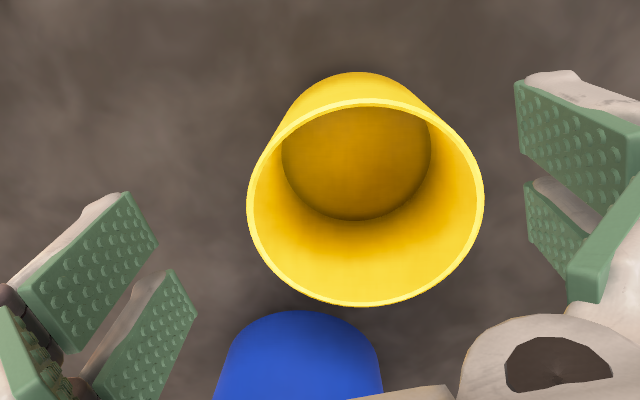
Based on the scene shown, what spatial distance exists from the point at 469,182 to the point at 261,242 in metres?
0.088

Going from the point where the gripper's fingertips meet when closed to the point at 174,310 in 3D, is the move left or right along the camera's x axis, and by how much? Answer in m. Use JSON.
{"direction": "left", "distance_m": 0.050}

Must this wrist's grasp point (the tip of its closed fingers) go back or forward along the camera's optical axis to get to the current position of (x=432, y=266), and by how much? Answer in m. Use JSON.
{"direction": "forward", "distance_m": 0.058}

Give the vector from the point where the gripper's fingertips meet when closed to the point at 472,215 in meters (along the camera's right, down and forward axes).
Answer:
(0.058, 0.002, 0.040)

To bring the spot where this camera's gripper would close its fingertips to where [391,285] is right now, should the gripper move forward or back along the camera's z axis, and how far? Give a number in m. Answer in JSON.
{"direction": "forward", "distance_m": 0.064}

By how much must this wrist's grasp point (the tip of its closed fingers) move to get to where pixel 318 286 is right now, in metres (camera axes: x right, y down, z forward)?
(-0.004, 0.035, 0.062)

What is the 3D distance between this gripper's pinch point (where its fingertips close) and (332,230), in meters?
0.105

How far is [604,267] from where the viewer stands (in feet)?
0.151

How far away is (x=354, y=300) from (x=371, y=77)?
103mm

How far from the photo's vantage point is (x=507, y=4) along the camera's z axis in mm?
199

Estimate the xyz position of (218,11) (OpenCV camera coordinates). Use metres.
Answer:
(-0.049, -0.092, 0.204)

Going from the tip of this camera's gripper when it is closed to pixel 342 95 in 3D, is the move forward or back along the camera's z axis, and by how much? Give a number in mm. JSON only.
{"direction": "forward", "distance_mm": 27}

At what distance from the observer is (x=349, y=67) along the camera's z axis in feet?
0.702

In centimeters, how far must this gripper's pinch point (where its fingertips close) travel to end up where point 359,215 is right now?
11.5

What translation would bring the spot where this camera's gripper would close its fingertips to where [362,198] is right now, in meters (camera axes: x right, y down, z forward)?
(0.020, -0.005, 0.109)

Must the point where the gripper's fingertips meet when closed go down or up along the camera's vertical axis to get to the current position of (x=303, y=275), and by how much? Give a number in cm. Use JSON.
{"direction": "down", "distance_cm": 3.0}

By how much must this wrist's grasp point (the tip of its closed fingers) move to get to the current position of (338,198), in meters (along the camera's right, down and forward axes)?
(0.007, -0.005, 0.109)

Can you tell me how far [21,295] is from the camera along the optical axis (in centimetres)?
8.8

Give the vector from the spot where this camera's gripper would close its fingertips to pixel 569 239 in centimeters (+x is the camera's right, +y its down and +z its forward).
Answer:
(5.6, 0.5, -2.9)

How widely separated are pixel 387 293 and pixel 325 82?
4.06 inches
